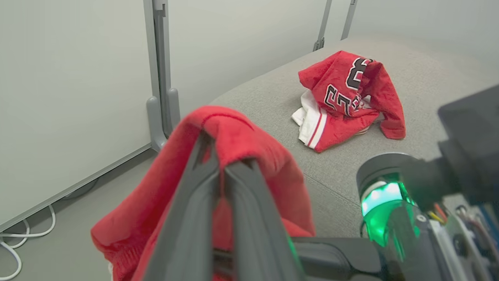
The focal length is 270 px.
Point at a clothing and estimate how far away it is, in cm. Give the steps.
Pixel: (352, 94)
Opposite edges: (337, 52), (351, 136)
Span in pixels = √((351 − 337)² + (136 − 52)²) = 85 px
Actual span ≈ 15.5 cm
Depth = focal length × actual span ÷ span in pixels = 270 × 15.5 ÷ 85 = 49.2 cm
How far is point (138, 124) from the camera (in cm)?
82.4
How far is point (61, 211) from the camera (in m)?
0.742
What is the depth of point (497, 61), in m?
1.029
